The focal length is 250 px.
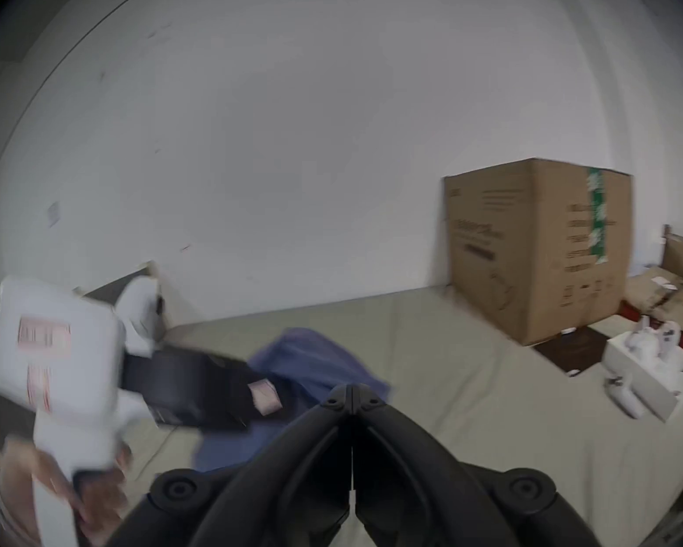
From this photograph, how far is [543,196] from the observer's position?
442 mm

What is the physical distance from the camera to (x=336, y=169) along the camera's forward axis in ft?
3.30

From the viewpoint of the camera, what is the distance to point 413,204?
1037 millimetres

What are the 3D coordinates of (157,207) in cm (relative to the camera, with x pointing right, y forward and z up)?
(-95.8, 104.1, 35.2)

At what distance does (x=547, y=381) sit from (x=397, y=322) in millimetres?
520

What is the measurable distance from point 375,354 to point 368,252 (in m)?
0.53

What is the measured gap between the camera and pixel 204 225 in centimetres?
107.1

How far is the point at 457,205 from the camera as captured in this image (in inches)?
35.71

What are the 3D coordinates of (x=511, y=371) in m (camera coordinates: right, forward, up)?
(0.407, 0.473, -0.230)

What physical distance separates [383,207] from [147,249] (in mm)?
1246

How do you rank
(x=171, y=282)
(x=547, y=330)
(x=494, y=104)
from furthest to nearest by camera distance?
(x=171, y=282), (x=494, y=104), (x=547, y=330)

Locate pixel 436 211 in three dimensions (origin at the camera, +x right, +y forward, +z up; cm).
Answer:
(42.4, 104.1, 28.1)

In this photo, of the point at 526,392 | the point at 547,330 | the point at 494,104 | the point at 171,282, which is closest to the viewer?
the point at 526,392

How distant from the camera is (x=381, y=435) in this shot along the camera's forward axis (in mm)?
67

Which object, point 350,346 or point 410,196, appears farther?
point 410,196

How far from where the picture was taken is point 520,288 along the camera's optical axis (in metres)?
0.56

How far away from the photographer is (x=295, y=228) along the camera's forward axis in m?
1.07

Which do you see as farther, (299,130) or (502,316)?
(299,130)

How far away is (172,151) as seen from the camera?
3.199 ft

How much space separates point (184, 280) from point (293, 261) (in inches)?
24.09

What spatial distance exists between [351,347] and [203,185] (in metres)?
0.99

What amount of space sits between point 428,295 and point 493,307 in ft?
1.11

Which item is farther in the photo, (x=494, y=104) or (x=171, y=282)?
(x=171, y=282)
